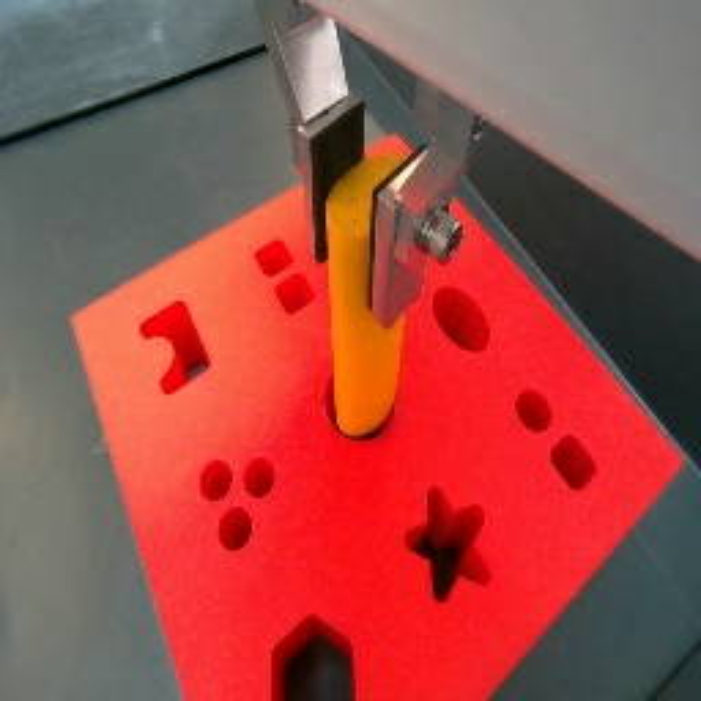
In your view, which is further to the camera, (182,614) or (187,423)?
(187,423)

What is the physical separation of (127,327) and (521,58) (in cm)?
22.5

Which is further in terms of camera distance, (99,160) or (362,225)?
(99,160)

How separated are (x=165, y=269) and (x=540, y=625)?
234 mm

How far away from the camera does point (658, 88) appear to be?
53 mm

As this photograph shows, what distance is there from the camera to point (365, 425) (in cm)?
20.3

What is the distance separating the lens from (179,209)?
343mm

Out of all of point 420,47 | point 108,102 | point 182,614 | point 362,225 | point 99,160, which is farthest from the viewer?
point 108,102

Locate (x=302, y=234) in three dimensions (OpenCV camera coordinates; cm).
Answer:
(-2.5, -5.4, 26.4)

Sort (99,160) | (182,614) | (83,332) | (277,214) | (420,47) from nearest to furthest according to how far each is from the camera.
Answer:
1. (420,47)
2. (182,614)
3. (83,332)
4. (277,214)
5. (99,160)

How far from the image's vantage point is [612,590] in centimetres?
22.5

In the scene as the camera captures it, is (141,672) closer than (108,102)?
Yes

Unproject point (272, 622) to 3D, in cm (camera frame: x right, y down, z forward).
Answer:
(-2.8, 8.3, 17.3)

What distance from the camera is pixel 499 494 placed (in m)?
0.20

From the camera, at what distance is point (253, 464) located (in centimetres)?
20.3

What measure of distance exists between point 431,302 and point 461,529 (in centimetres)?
9.3

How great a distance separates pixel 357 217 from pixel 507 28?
0.239 ft

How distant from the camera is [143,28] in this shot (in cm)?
39.9

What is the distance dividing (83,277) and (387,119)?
27.5cm

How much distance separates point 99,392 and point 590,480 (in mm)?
244

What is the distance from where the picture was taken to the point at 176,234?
33.2cm

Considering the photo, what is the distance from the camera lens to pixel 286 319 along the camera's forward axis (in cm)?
23.7

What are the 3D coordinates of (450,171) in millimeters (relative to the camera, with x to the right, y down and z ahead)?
(26, -33, 103)
